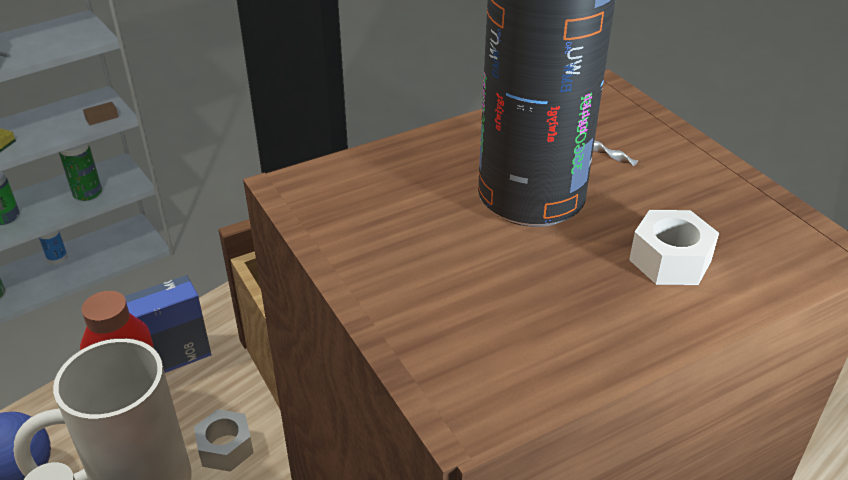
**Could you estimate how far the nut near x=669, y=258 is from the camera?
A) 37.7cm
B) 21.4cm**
A

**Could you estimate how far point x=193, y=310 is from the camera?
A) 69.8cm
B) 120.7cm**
A

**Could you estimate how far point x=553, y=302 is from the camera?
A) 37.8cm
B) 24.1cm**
A

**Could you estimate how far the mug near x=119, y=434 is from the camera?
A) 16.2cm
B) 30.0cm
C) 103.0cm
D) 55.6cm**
D

